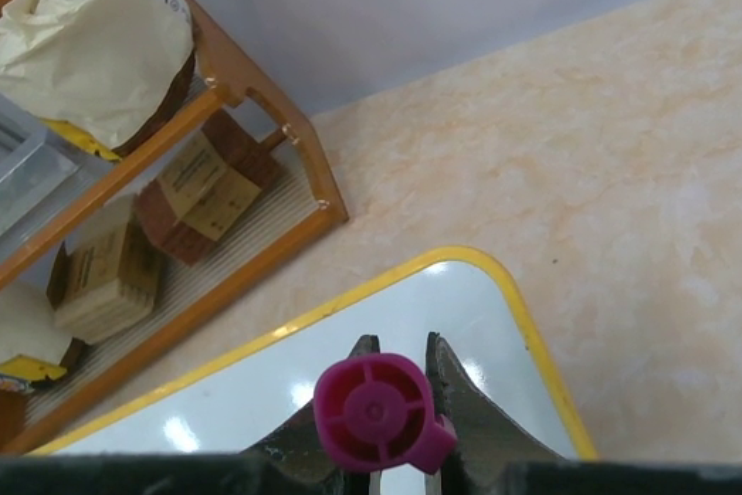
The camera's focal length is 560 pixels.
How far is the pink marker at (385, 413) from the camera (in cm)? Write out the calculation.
Physical size ≈ 1.5 cm
Edge pixels: (385, 353), (385, 468)
Size in the image = 468 - 353 = 115 px
Distance = focal length × physical size / size in the image = 560 × 1.5 / 115 = 7.3 cm
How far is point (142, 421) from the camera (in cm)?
26.6
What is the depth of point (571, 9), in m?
0.523
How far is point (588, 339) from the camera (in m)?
0.360
